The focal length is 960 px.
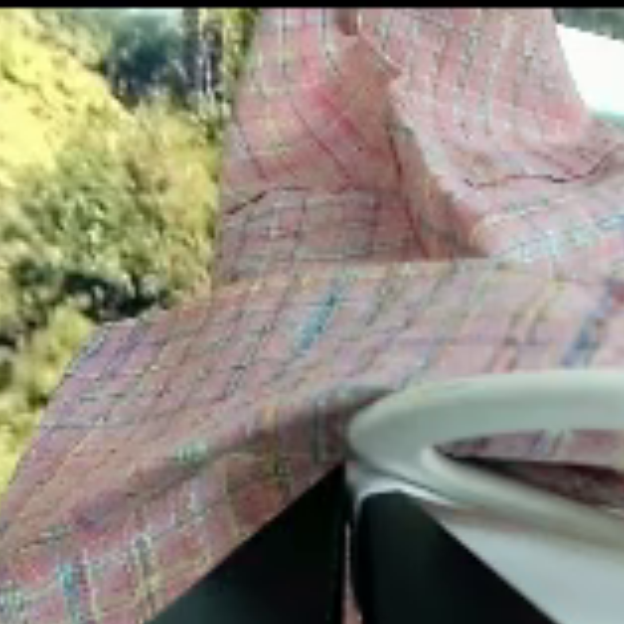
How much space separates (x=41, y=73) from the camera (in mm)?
263

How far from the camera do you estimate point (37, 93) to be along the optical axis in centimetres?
26.2

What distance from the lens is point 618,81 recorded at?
389 mm

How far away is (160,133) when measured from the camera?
0.282 meters

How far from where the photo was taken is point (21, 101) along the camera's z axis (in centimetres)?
26.0

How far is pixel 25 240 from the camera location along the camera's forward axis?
261mm

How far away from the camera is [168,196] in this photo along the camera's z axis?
0.927 feet
